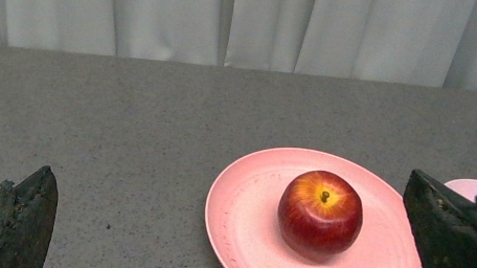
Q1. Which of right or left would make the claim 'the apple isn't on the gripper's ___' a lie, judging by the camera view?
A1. right

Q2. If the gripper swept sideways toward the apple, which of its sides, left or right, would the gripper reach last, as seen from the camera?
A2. right

